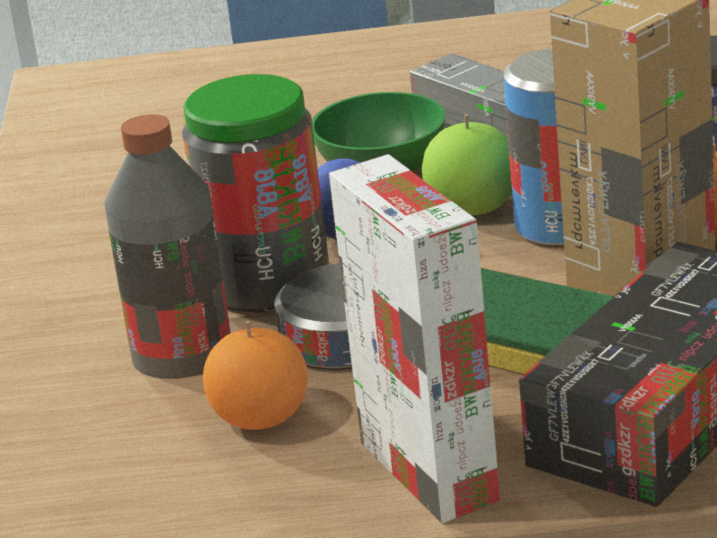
- How far does the camera sit from the box at (417, 334)? Report lengths in m. Answer in JSON.
- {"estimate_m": 1.13}
- How far is the bowl at (378, 127) from me, looking through this camera? Report lengths in m. Answer in JSON.
- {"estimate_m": 1.62}
- Quick check: how far is the bottle at (165, 255) from the spot at pixel (13, 382)? Report lengths in m. Answer in JSON.
- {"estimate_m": 0.14}
- closest to cam between the bottle at (165, 255) and the spot at pixel (163, 87)? Answer in JSON.
- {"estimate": "bottle at (165, 255)"}
